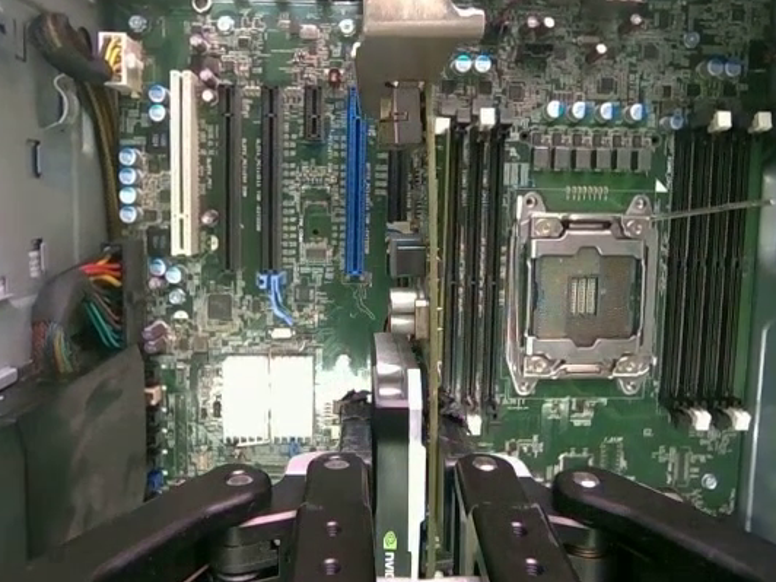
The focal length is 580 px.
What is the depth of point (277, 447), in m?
0.29
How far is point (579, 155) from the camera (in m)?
0.28
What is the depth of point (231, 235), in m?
0.28
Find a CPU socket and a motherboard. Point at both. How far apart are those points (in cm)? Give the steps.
CPU socket: pixel (582, 272), depth ≈ 28.8 cm
Motherboard: pixel (267, 203), depth ≈ 28.1 cm
Offset across the image ≈ 16.0 cm
Depth offset = 28.8 - 28.1 = 0.7 cm
Straight-line distance = √(offset across the image² + depth offset²) = √(16.0² + 0.7²) = 16.0 cm
